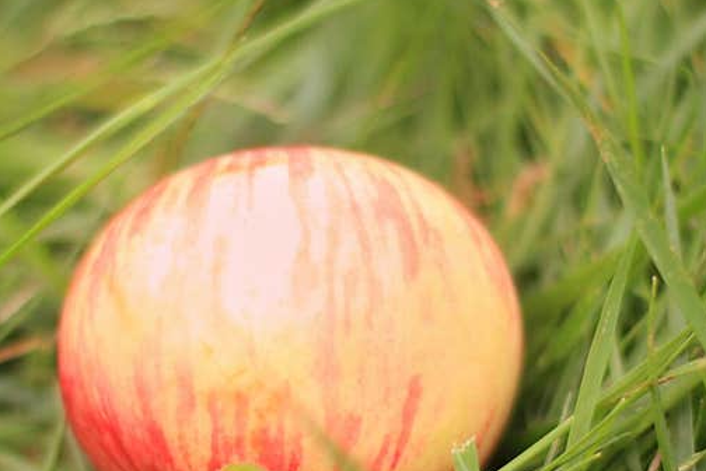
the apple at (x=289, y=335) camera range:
23.9cm
